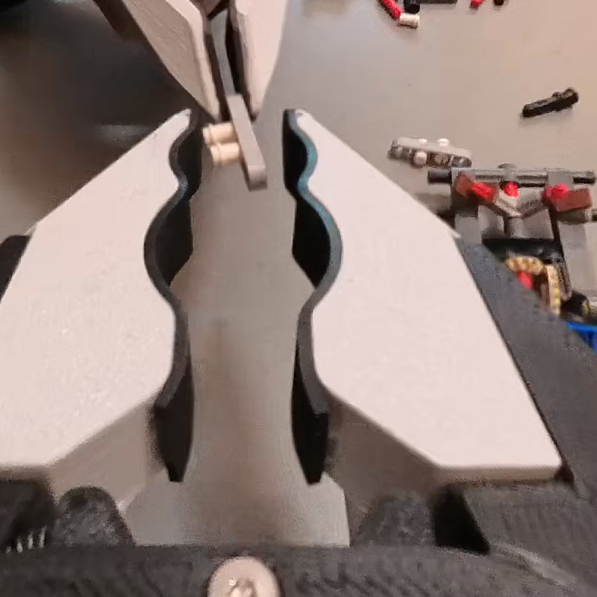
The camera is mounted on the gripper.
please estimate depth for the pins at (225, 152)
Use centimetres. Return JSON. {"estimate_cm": 14.3}
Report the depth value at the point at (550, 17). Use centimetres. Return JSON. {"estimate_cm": 30.4}
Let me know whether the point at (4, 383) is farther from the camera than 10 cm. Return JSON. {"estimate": false}
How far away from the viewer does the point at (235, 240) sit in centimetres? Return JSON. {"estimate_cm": 22.0}
